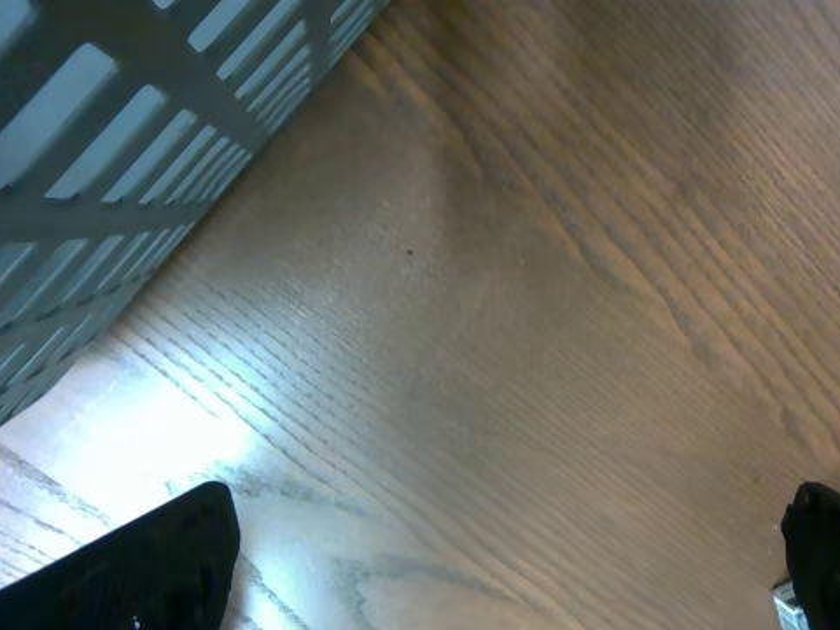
> how far is the grey slatted basket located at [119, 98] away from the gripper tips
I need it in mm. Answer in JSON.
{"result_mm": 108}
